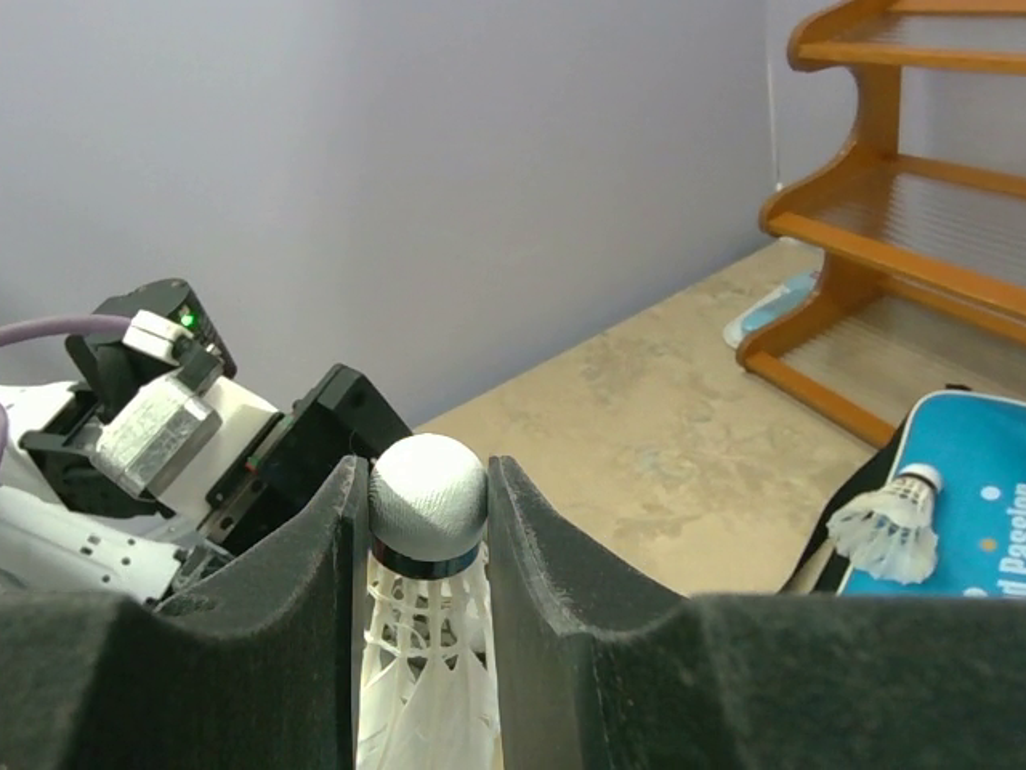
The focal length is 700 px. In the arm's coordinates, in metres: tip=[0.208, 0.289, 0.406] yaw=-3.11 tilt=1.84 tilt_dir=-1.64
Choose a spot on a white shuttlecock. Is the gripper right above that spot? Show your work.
White shuttlecock: pixel (880, 528)
Where the gripper would land: (430, 467)
Error right in the picture ≈ 0.198 m
Error up in the picture ≈ 0.214 m, ignoring height (the point only appears below the landing spot because of the viewpoint)
Picture right, in the arm's axes = (cos(yaw), sin(yaw)) = (cos(-3.11), sin(-3.11)) = (-1.000, -0.032)
Picture up, in the arm's axes = (-sin(yaw), cos(yaw)) = (0.032, -1.000)
Move = error right * picture right + error up * picture up = 0.198 * (-1.000, -0.032) + 0.214 * (0.032, -1.000) = (-0.191, -0.220) m
New position = tip + move = (0.208, 0.289) + (-0.191, -0.220) = (0.017, 0.069) m
Distance to move = sqrt((-0.191)^2 + (-0.220)^2) = 0.291 m
Lined up (within 0.02 m)? 0.291 >= 0.02, so no
